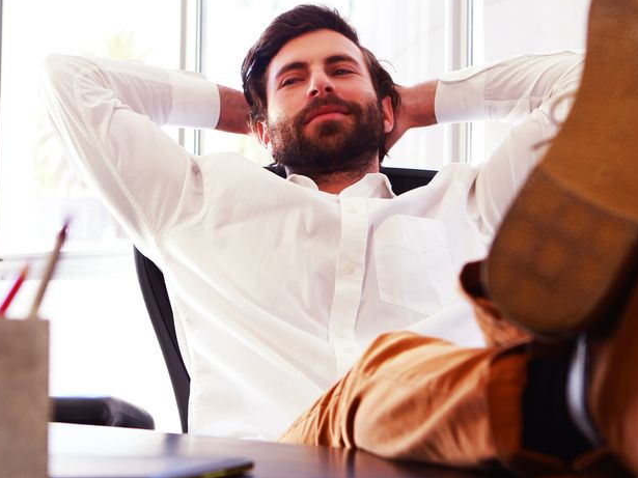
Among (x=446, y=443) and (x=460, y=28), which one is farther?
(x=460, y=28)

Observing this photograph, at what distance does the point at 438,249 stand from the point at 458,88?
457 millimetres

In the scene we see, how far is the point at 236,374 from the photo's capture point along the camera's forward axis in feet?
5.46

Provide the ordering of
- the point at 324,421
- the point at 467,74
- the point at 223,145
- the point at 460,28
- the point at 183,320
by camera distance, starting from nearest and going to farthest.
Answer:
the point at 324,421 < the point at 183,320 < the point at 467,74 < the point at 460,28 < the point at 223,145

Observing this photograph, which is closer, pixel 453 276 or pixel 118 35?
pixel 453 276

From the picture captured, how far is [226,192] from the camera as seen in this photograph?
1.79 metres

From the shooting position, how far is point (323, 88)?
204cm

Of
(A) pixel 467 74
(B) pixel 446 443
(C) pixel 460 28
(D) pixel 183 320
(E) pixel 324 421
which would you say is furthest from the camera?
(C) pixel 460 28

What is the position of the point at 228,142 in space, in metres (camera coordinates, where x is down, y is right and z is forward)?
(-0.33, -0.31, 3.50)

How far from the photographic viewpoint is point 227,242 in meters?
1.76

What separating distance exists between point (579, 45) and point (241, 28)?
4.06 ft

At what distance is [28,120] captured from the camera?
12.6 ft

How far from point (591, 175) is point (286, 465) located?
0.29m

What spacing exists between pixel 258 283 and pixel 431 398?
963 millimetres

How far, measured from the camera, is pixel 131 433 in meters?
0.97

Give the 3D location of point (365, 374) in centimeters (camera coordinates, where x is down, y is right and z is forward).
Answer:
(12, 4, 91)

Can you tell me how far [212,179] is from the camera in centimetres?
181

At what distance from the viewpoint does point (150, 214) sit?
1814 mm

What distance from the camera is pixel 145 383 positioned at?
10.9 feet

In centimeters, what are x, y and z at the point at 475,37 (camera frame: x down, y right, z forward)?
(-57, 45, 294)

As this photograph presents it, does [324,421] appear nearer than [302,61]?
Yes

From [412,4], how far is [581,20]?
527 millimetres

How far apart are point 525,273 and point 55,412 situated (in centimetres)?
74
